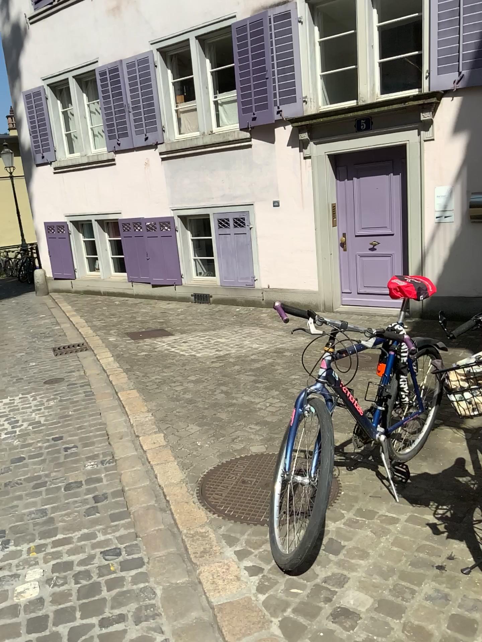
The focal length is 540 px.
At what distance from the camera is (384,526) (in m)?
2.30

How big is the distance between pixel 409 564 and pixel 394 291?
122 centimetres

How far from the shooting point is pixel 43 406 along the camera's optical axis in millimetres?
4211

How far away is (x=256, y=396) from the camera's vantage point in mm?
4004

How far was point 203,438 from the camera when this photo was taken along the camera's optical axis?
3.33 meters

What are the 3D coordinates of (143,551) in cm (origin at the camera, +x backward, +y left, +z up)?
(-228, 42, -99)

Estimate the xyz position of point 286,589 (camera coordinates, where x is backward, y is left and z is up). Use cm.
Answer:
(-193, -16, -97)

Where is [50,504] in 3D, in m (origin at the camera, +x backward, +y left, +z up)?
(-2.73, 0.98, -0.94)

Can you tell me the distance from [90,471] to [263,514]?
1172 millimetres

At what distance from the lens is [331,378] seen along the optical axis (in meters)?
2.18

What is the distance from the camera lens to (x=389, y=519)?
2.36 meters

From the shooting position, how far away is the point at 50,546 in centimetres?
238

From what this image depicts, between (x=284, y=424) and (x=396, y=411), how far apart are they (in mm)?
1095

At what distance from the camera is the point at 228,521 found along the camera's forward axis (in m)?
2.40

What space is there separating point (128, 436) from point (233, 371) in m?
1.32

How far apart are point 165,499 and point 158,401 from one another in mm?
1426

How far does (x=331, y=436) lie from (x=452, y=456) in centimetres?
108

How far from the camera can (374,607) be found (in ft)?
5.97
